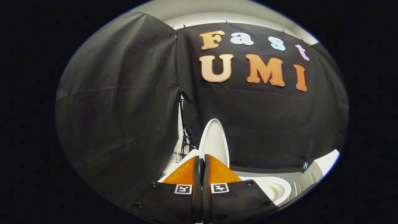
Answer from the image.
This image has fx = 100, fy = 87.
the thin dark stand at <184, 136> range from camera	1.291 m
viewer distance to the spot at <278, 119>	0.792 m
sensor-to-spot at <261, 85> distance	0.793 m
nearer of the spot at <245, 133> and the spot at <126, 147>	The spot at <126, 147>
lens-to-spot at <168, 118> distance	0.979 m
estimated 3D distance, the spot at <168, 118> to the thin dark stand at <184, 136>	0.438 m
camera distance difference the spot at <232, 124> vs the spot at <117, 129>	0.551 m
